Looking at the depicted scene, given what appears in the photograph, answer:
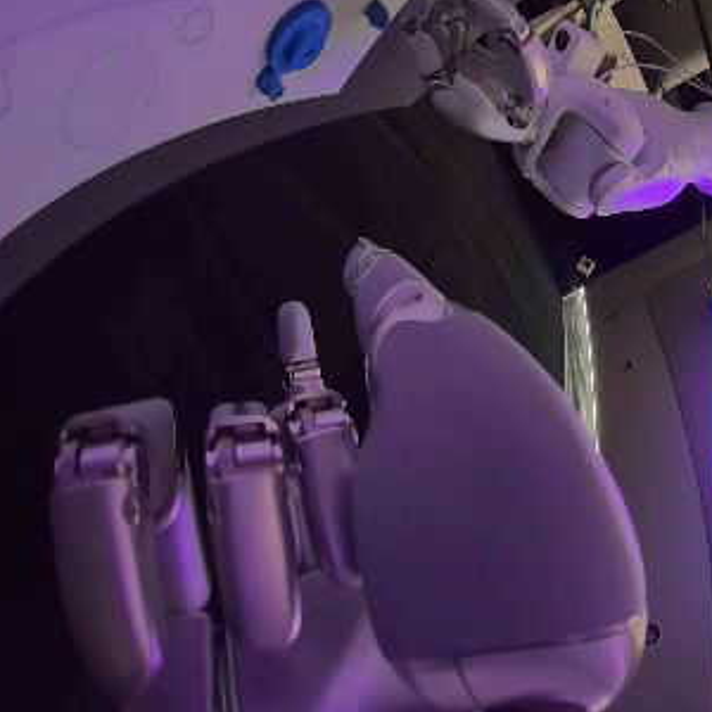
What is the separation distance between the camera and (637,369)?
57.50 inches

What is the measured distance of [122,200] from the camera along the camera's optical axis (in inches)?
9.53

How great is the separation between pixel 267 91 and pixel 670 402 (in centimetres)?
201.9

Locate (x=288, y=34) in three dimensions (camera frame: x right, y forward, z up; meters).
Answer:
(-0.059, 0.207, 0.206)

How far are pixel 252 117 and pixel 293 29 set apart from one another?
5.10 inches

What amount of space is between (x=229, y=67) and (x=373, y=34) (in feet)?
0.654

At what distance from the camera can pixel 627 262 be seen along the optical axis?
201.1cm

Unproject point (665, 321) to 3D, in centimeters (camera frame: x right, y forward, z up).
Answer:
(196.5, 143.2, 20.2)

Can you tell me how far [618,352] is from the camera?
5.425 feet

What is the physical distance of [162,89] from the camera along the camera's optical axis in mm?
172

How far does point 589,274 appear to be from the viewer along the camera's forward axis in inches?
87.83

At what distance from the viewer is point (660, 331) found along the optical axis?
1.434 meters

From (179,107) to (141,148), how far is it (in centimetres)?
3.8

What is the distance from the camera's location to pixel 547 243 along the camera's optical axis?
234.9 cm

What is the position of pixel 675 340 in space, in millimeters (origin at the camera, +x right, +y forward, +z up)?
(1902, 1311, 98)

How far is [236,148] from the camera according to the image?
1.110ft

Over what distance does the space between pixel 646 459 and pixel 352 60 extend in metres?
1.815
